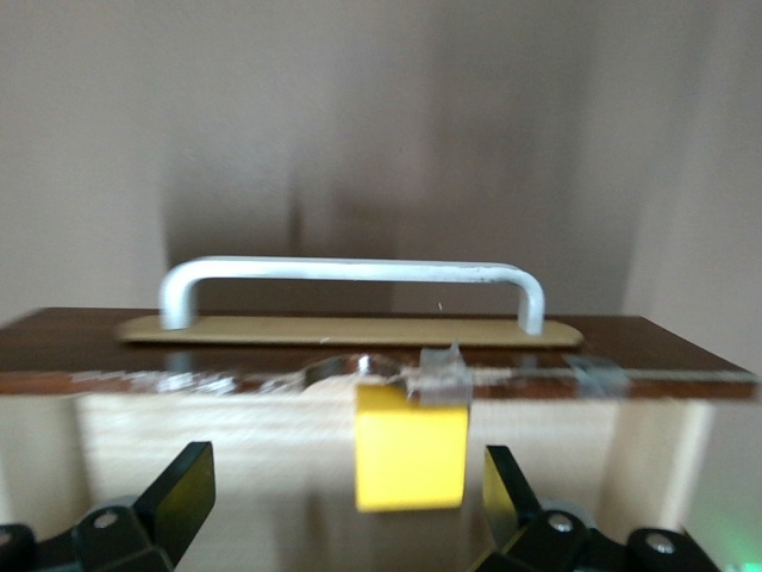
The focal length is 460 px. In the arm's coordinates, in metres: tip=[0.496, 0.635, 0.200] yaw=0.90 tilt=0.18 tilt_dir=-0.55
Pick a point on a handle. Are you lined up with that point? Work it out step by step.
Handle: at (175, 297)
Spot straight below the gripper: (357, 380)
Gap right in the picture ≈ -0.078 m
Gap up in the picture ≈ 0.043 m
Picture right, in the arm's axes = (cos(yaw), sin(yaw)) = (cos(0.90), sin(0.90)) = (0.622, 0.783)
Picture up, in the arm's axes = (-sin(yaw), cos(yaw)) = (-0.783, 0.622)
Move = gap right × picture right + gap up × picture up = -0.078 × (0.622, 0.783) + 0.043 × (-0.783, 0.622) = (-0.082, -0.034) m
New position = tip + move = (0.496, 0.635) + (-0.082, -0.034) = (0.414, 0.601) m
Length of the move = √((-0.082)² + (-0.034)²) = 0.089 m
Lined up (within 0.02 m)? 0.089 ≥ 0.02, so no
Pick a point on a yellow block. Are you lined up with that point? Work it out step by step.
Yellow block: at (408, 446)
Spot straight below the gripper: (357, 380)
Gap right in the picture ≈ 0.023 m
Gap up in the picture ≈ -0.025 m
Picture right, in the arm's axes = (cos(yaw), sin(yaw)) = (cos(0.90), sin(0.90)) = (0.622, 0.783)
Picture up, in the arm's axes = (-sin(yaw), cos(yaw)) = (-0.783, 0.622)
Move = gap right × picture right + gap up × picture up = 0.023 × (0.622, 0.783) + (-0.025) × (-0.783, 0.622) = (0.034, 0.002) m
New position = tip + move = (0.496, 0.635) + (0.034, 0.002) = (0.530, 0.637) m
Length of the move = √(0.034² + 0.002²) = 0.034 m
Lined up (within 0.02 m)? 0.034 ≥ 0.02, so no
